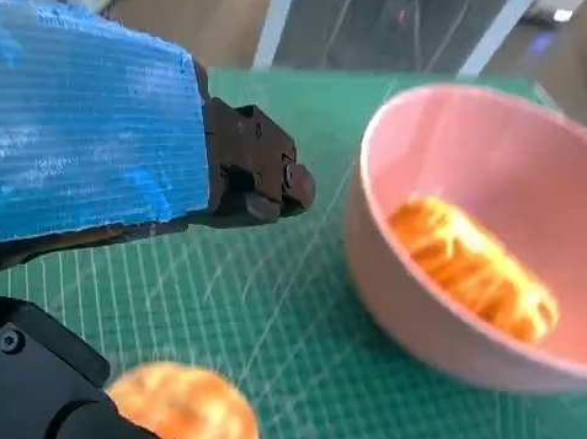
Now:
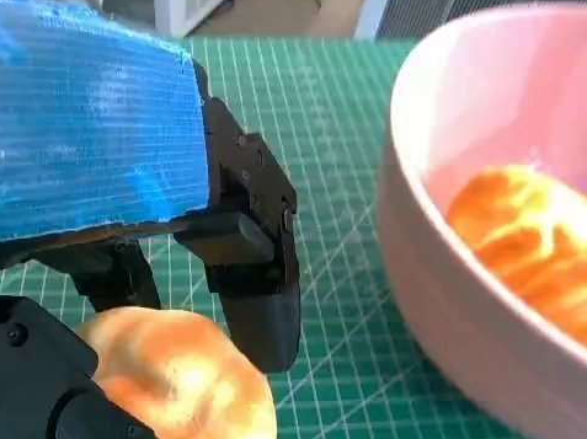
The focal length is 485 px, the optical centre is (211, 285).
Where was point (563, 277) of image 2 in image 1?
[458, 270]
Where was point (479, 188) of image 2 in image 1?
[407, 212]
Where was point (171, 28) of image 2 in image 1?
[85, 7]
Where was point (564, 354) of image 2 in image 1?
[465, 321]
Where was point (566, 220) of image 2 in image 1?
[461, 234]
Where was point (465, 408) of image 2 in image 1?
[400, 356]
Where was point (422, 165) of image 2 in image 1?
[371, 194]
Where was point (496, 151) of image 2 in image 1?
[412, 177]
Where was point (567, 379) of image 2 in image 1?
[467, 334]
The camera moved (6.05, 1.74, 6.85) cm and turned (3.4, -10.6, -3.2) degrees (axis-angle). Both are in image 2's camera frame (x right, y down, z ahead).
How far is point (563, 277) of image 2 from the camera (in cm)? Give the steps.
Same point in image 1: (458, 270)
Lens distortion: small
Without the rotation = (458, 270) rotated by (-3.4, 10.6, 3.2) degrees = (584, 317)
Disparity in y = 317 − 277 = 40 px
Pixels from centre = 317 − 285 = 32 px
Depth = (focal length × move down − pixels from centre × move ahead) ÷ disparity = (485 × 1.74 − 32 × 6.85) ÷ 40 = (843.9 − 219.2) ÷ 40 = 624.7 ÷ 40 = 15.6 cm
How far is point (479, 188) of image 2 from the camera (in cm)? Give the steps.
Same point in image 1: (407, 212)
Lens distortion: small
Without the rotation = (407, 212) rotated by (-3.4, 10.6, 3.2) degrees = (523, 250)
Disparity in y = 250 − 188 = 62 px
Pixels from centre = 250 − 285 = -35 px
Depth = (focal length × move down − pixels from centre × move ahead) ÷ disparity = (485 × 1.74 − (-35) × 6.85) ÷ 62 = (843.9 − (-239.75)) ÷ 62 = 1083.65 ÷ 62 = 17.5 cm
